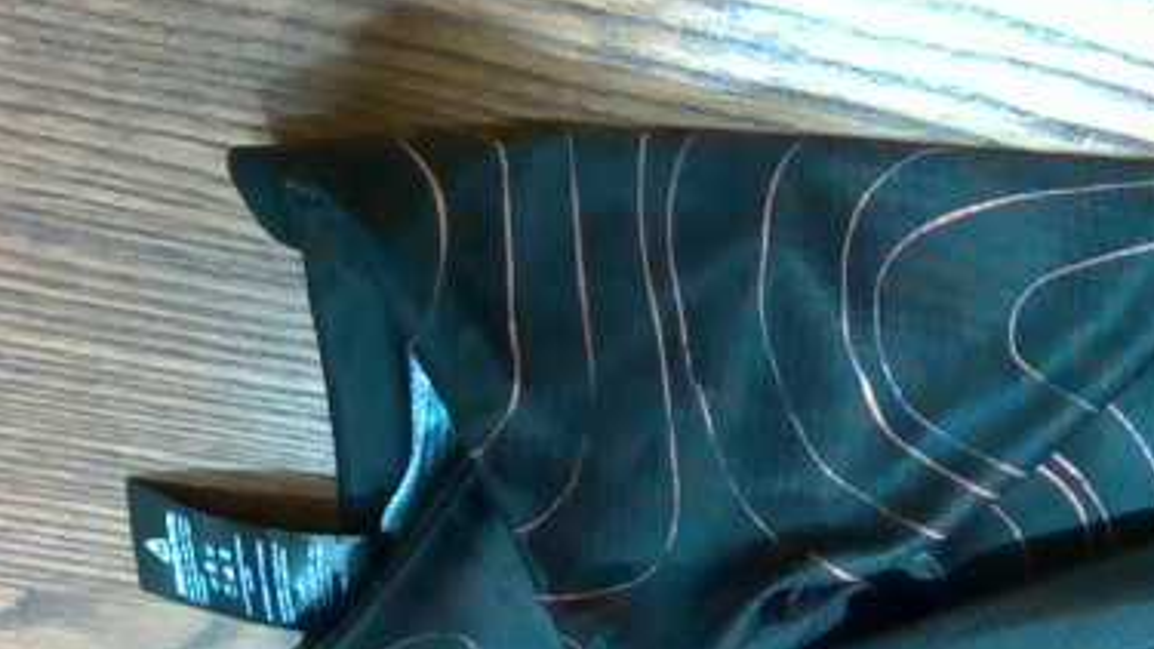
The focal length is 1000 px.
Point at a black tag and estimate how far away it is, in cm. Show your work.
Pixel: (260, 573)
Opposite edges: (133, 535), (347, 589)
Apparent span = √((347 - 133)² + (589 - 535)²) = 221 px
Real span ≈ 4.4 cm
Distance from the camera = focal length × real span / apparent span = 1000 × 4.4 / 221 = 19.9 cm
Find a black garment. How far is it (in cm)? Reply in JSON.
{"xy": [1038, 435], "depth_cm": 17.3}
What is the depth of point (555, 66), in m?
0.151
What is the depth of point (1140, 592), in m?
0.183
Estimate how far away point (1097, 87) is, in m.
0.152
